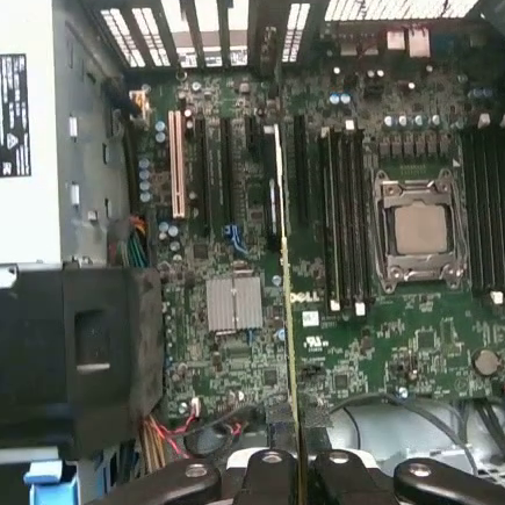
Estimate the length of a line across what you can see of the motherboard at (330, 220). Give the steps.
Real size ≈ 27.8 cm
Edges: (318, 67), (344, 397)
Apparent size = √((344 − 318)² + (397 − 67)²) = 331 px
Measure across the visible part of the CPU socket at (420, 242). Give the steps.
Real size ≈ 8.4 cm
Edges: (417, 180), (423, 280)
Apparent size = √((423 − 417)² + (280 − 180)²) = 100 px
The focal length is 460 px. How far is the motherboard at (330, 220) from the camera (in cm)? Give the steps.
Distance from the camera = focal length × real size / apparent size = 460 × 27.8 / 331 = 38.6 cm
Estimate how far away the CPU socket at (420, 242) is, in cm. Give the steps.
Distance from the camera = focal length × real size / apparent size = 460 × 8.4 / 100 = 38.6 cm
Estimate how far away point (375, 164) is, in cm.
39.0
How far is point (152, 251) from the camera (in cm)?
36.1
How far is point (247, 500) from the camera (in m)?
0.097
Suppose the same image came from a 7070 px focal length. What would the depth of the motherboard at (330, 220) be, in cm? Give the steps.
Distance from the camera = focal length × real size / apparent size = 7070 × 27.8 / 331 = 593.8 cm
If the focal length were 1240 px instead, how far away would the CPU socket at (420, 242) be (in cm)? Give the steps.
Distance from the camera = focal length × real size / apparent size = 1240 × 8.4 / 100 = 104.2 cm
